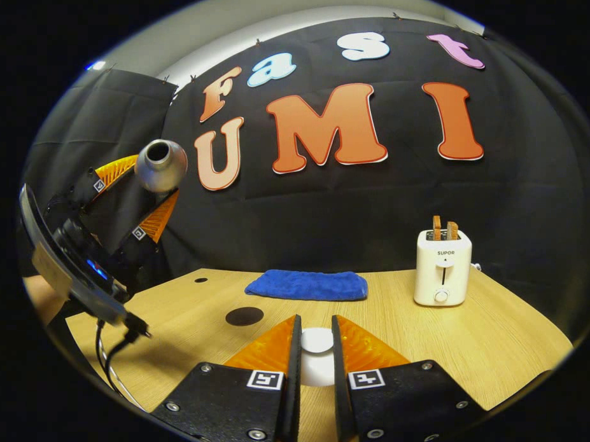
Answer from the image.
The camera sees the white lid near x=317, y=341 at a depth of 11.1cm.
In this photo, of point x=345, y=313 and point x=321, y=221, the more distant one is point x=321, y=221.
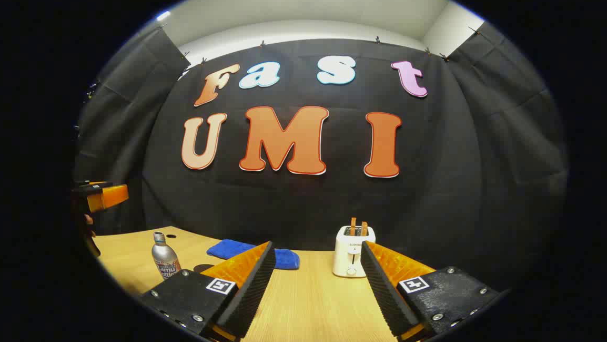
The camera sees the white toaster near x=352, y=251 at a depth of 37.9cm.
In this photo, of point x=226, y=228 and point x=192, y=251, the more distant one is point x=226, y=228.
